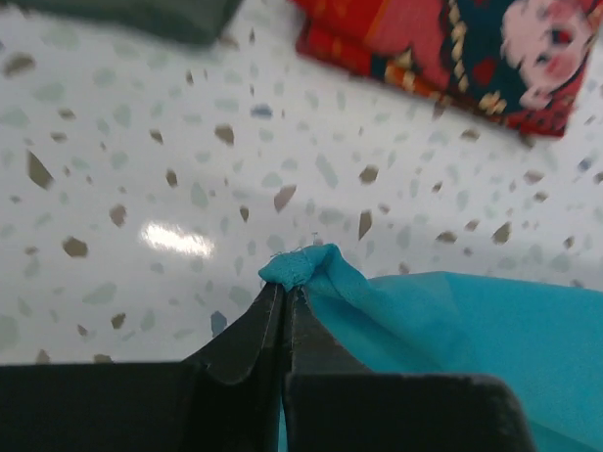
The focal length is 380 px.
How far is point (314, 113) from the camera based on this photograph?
0.344m

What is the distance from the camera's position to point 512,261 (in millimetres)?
351

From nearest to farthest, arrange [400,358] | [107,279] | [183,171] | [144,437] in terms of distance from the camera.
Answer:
[144,437] → [400,358] → [107,279] → [183,171]

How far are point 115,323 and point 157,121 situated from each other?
0.164m

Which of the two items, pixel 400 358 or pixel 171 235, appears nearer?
pixel 400 358

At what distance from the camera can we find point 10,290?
278 millimetres

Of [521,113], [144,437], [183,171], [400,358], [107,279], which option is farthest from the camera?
[521,113]

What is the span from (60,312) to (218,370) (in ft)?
0.888

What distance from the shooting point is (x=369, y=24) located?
0.311 metres

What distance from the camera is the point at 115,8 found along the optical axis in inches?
12.00

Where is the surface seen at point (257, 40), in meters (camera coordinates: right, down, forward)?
(-0.040, -0.169, 0.348)

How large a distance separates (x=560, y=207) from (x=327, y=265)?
0.331 metres

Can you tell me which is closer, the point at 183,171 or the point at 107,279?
the point at 107,279

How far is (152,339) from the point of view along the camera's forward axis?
0.288 m

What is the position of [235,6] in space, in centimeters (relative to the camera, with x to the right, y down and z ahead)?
(-5.9, -19.7, 34.0)

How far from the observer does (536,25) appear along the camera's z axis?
34.6cm

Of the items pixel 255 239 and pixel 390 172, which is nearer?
pixel 255 239

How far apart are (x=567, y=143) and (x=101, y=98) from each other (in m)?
0.447

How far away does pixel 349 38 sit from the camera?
1.040ft

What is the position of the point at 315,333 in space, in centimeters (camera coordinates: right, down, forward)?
(0.3, 2.6, 9.2)

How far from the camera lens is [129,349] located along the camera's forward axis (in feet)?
0.932

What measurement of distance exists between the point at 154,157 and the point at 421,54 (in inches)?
9.43

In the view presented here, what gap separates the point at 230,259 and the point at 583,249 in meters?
0.341
